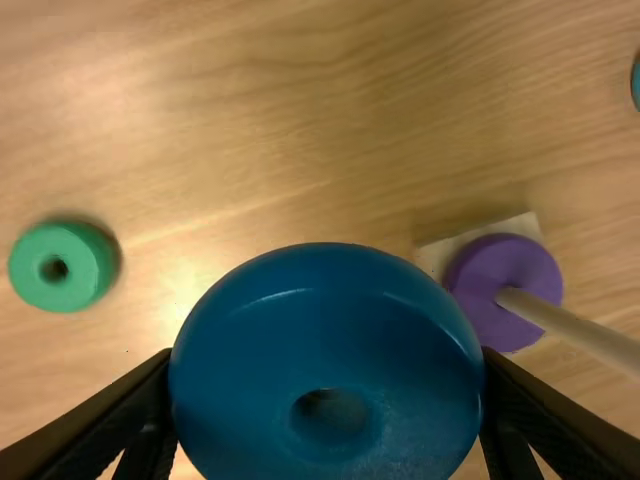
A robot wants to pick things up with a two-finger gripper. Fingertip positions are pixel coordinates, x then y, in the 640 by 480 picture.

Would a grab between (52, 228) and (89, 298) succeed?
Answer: No

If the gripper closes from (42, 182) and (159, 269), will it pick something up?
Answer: No

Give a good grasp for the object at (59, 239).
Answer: [[42, 207], [98, 318]]

